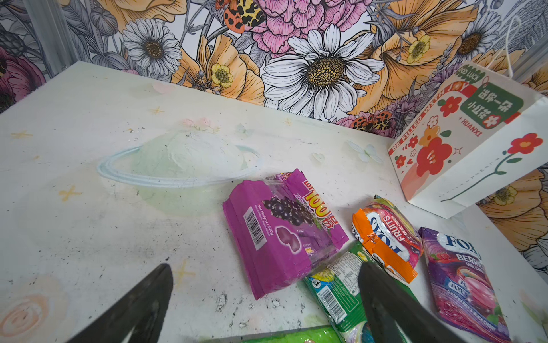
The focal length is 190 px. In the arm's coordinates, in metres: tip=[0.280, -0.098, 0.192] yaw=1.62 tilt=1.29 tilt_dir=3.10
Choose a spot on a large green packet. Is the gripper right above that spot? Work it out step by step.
Large green packet: pixel (334, 287)
Spot straight below the gripper: (217, 336)
Gap right in the image ≈ 0.146 m
Gap up in the image ≈ 0.049 m
Image right, in the arm's axes = (cos(yaw), sin(yaw)) = (cos(1.62), sin(1.62)) = (-0.049, 0.999)
Image up, in the arm's axes = (-sin(yaw), cos(yaw)) = (-0.999, -0.049)
Move = gap right * image right + gap up * image up = 0.146 * (-0.049, 0.999) + 0.049 * (-0.999, -0.049) = (-0.056, 0.143) m
New position = tip + move = (0.280, -0.098) + (-0.056, 0.143) = (0.224, 0.045) m
Distance to move = sqrt((-0.056)^2 + 0.143^2) = 0.154 m
Lined up (within 0.02 m)? 0.154 >= 0.02, so no
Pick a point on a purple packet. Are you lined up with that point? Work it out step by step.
Purple packet: pixel (465, 299)
Spot straight below the gripper: (217, 336)
Gap right in the image ≈ 0.370 m
Gap up in the image ≈ 0.047 m
Image right, in the arm's axes = (cos(yaw), sin(yaw)) = (cos(1.62), sin(1.62)) = (-0.049, 0.999)
Image up, in the arm's axes = (-sin(yaw), cos(yaw)) = (-0.999, -0.049)
Move = gap right * image right + gap up * image up = 0.370 * (-0.049, 0.999) + 0.047 * (-0.999, -0.049) = (-0.065, 0.367) m
New position = tip + move = (0.280, -0.098) + (-0.065, 0.367) = (0.215, 0.269) m
Distance to move = sqrt((-0.065)^2 + 0.367^2) = 0.373 m
Lined up (within 0.02 m)? 0.373 >= 0.02, so no
